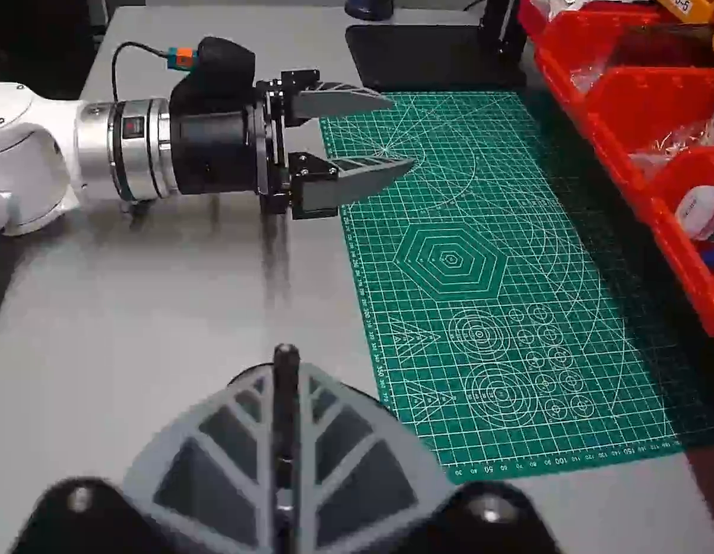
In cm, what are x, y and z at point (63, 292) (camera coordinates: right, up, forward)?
(-22.5, -1.5, 42.0)

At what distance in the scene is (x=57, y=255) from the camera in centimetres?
44.3

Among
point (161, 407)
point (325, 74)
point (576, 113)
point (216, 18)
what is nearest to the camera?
point (161, 407)

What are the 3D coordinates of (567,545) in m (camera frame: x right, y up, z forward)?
(0.126, -0.161, 0.348)

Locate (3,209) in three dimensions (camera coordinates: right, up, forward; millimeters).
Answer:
(-244, 44, 366)

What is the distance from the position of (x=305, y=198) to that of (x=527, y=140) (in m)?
0.339

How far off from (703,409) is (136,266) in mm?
440

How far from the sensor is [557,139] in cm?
62.6

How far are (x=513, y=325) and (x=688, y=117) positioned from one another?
21.2 centimetres

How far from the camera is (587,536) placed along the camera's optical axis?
352mm

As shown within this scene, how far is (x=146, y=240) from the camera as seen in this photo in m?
0.466

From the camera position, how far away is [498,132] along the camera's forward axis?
24.59 inches

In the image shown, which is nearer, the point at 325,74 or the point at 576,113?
the point at 576,113

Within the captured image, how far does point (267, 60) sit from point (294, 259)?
335 mm

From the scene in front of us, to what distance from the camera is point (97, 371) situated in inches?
14.99

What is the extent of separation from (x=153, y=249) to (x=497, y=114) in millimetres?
409

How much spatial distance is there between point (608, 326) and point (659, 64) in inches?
8.26

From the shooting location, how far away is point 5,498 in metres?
0.317

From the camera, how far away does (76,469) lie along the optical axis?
0.336m

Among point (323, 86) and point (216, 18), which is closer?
point (323, 86)

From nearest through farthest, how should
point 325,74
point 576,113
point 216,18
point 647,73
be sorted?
point 647,73, point 576,113, point 325,74, point 216,18

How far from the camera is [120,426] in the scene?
358 mm

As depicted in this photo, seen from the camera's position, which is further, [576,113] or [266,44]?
[266,44]
